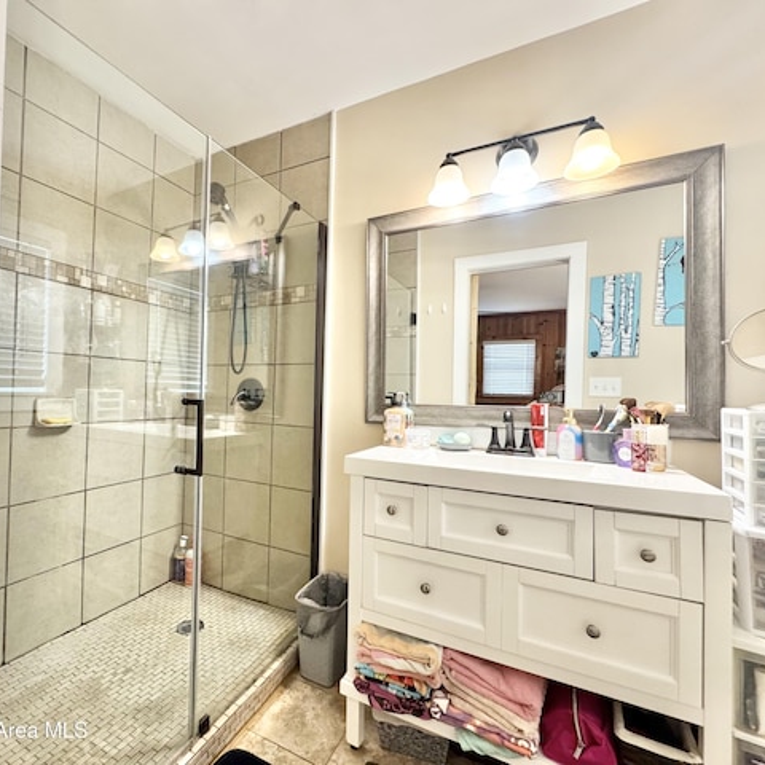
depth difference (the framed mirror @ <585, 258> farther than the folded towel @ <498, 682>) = 27 cm
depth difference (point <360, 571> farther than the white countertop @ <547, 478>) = 22 cm
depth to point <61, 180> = 163 cm
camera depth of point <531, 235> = 154 cm
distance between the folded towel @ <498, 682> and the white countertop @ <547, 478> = 52 cm
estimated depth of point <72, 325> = 167 cm
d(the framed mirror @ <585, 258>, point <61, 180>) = 167 cm
